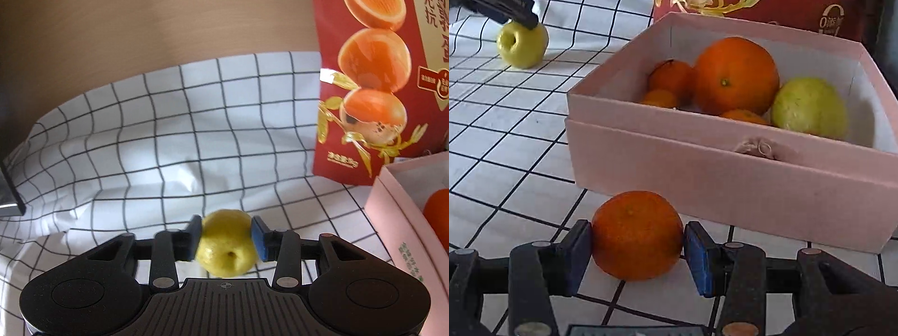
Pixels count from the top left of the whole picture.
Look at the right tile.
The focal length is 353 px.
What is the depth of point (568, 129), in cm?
20.0
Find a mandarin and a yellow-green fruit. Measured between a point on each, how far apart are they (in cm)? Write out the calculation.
Mandarin: pixel (636, 235), depth ≈ 13.6 cm
Yellow-green fruit: pixel (810, 109), depth ≈ 20.9 cm
Offset in the image plane ≈ 12.8 cm
Depth offset = 20.9 - 13.6 = 7.3 cm
Straight-line distance = √(offset in the image plane² + depth offset²) = √(12.8² + 7.3²) = 14.7 cm
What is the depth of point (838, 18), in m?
0.284
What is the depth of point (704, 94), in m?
0.247
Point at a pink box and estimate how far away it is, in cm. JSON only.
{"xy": [747, 177], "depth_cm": 17.2}
